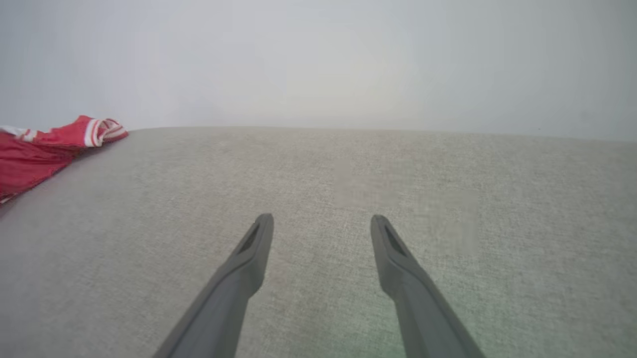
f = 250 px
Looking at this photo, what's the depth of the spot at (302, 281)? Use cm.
15.4
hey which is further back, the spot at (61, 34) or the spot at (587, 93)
spot at (61, 34)
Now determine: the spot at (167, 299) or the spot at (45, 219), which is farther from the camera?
spot at (45, 219)
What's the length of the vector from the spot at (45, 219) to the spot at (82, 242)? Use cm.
11.2
